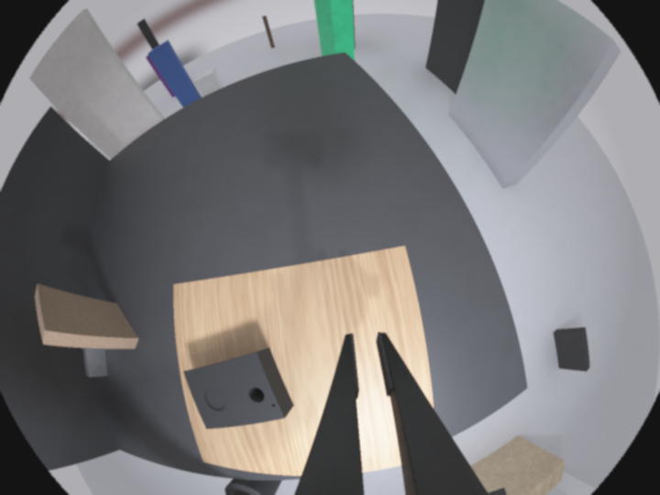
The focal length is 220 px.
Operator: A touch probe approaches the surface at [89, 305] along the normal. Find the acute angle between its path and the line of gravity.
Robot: approximately 90 degrees
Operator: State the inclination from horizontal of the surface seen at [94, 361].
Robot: approximately 90 degrees
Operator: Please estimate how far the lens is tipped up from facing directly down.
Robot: approximately 19 degrees
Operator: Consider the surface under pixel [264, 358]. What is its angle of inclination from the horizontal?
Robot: approximately 89 degrees
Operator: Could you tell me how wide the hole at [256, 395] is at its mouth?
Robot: approximately 24 mm
